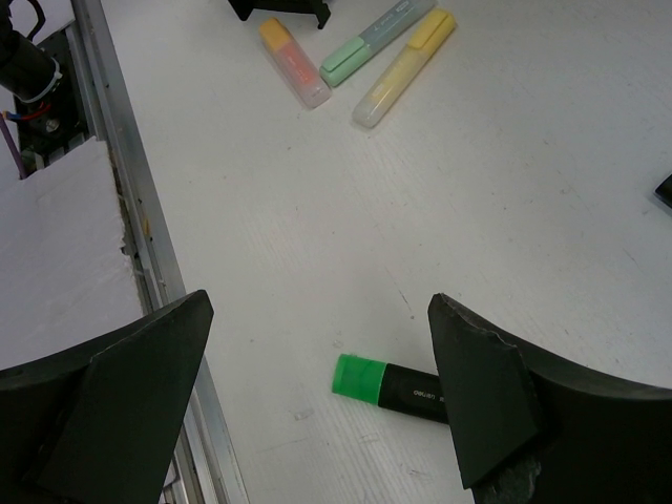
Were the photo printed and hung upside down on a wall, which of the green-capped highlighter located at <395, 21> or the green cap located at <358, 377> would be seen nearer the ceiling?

The green cap

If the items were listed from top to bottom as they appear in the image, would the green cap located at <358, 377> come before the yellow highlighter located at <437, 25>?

No

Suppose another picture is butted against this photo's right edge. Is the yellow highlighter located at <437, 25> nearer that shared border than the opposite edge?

Yes

